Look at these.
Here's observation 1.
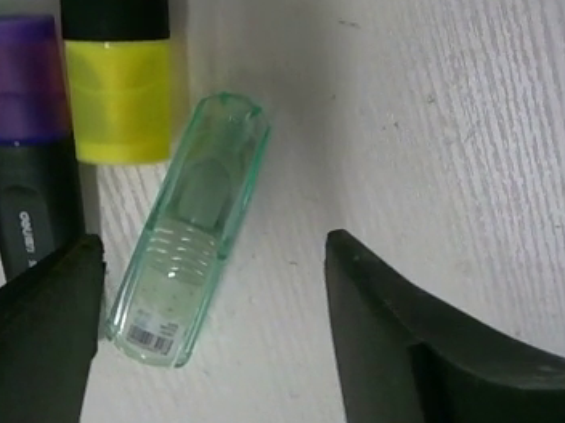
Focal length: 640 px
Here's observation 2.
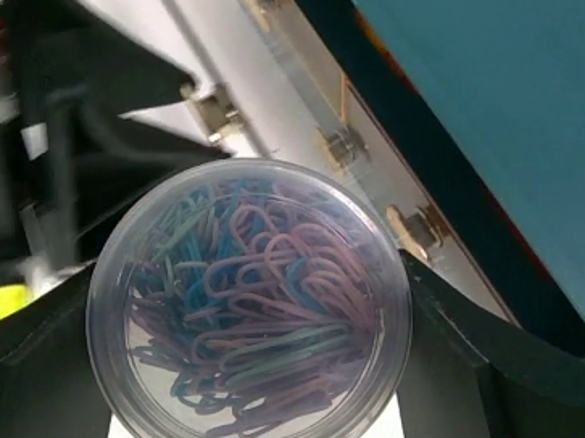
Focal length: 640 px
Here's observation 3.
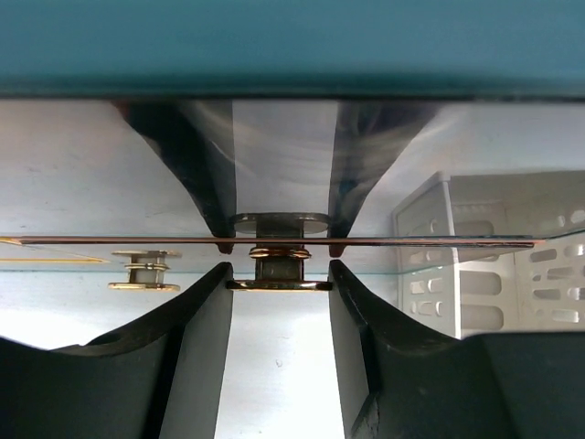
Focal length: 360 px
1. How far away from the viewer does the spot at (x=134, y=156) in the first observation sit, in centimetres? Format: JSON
{"value_cm": 16.2}
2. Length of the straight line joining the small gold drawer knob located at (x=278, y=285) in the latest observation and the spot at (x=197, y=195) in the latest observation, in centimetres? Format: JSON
{"value_cm": 5.9}
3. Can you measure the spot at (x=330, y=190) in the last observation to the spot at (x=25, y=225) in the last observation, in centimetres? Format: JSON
{"value_cm": 9.9}
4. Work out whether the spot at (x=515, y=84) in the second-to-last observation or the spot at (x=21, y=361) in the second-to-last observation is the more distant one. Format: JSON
{"value": "spot at (x=515, y=84) in the second-to-last observation"}
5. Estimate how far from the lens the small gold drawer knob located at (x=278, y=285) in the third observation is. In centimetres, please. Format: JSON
{"value_cm": 13.1}
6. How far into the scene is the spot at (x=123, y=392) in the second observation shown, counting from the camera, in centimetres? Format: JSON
{"value_cm": 11.7}
